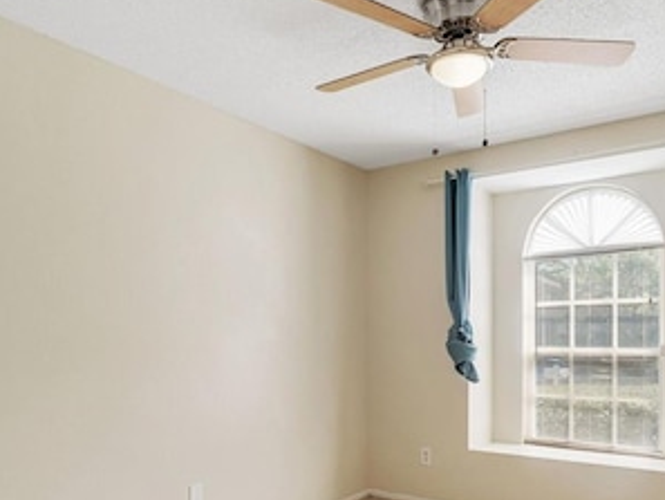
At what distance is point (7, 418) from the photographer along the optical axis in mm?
2498

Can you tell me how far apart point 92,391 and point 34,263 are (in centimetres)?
64

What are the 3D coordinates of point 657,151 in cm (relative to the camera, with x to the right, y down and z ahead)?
(197, -57, 367)

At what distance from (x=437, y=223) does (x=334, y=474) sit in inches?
79.0

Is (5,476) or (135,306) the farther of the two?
(135,306)

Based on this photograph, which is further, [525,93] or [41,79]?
[525,93]

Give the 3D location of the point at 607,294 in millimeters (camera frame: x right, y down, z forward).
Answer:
(1916, 327, 4079)

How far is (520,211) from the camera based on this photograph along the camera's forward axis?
4527mm

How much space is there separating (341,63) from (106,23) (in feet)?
3.45

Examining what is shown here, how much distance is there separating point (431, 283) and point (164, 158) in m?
2.10

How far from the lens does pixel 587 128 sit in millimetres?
3891

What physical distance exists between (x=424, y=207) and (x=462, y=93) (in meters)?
1.91

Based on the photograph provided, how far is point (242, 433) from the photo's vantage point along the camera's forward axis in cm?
356

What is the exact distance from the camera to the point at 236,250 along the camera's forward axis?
370 cm

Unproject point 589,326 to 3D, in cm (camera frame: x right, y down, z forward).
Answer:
(182, 55, 412)

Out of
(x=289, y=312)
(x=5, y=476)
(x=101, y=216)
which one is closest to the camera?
(x=5, y=476)

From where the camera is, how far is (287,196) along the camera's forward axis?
4146 mm

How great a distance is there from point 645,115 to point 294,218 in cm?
228

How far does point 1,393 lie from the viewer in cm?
249

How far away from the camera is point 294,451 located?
12.8 ft

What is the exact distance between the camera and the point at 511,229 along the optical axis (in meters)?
4.54

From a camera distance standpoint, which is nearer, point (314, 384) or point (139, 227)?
point (139, 227)

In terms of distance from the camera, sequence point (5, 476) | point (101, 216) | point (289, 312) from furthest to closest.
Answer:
point (289, 312) → point (101, 216) → point (5, 476)
